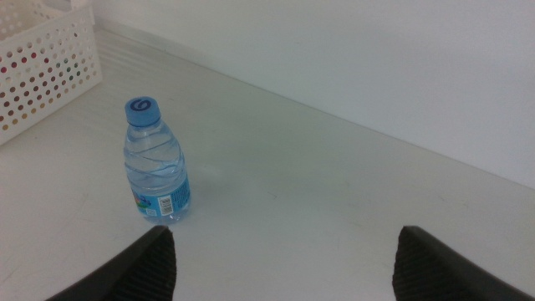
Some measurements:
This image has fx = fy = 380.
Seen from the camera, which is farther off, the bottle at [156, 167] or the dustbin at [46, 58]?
The dustbin, by depth.
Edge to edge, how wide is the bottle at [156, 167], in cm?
I'd estimate 6.2 centimeters.
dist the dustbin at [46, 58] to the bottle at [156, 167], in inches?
Best guess: 11.7 inches.
